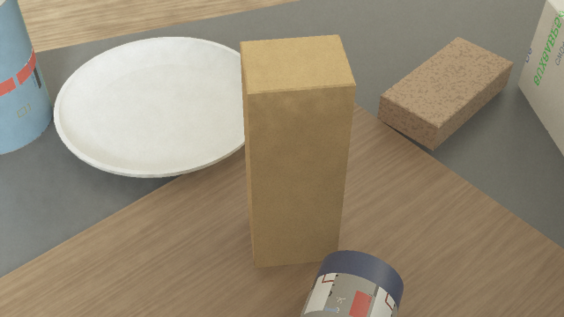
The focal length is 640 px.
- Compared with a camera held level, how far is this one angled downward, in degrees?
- approx. 45 deg
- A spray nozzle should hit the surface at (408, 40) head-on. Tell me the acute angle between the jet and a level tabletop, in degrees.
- approx. 90 deg
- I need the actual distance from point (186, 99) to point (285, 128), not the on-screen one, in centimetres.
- approx. 19.6 centimetres
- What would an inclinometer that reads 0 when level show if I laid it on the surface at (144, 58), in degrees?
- approx. 21 deg
